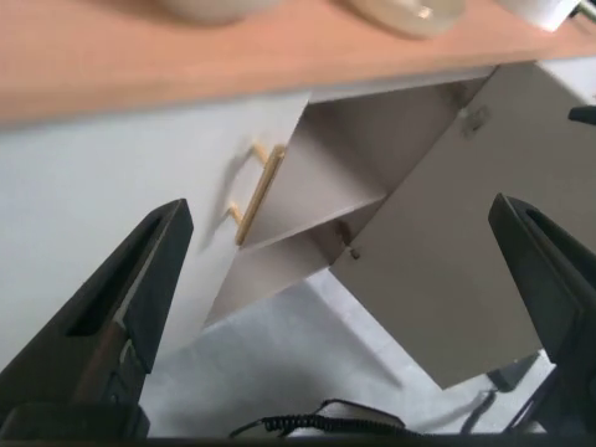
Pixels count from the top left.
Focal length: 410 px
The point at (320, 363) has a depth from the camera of 1012 mm.
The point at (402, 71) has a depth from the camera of 364 mm.
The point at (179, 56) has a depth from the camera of 246 mm.
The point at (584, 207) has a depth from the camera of 569 mm.
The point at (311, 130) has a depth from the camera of 817 mm.
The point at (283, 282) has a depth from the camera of 979 mm.
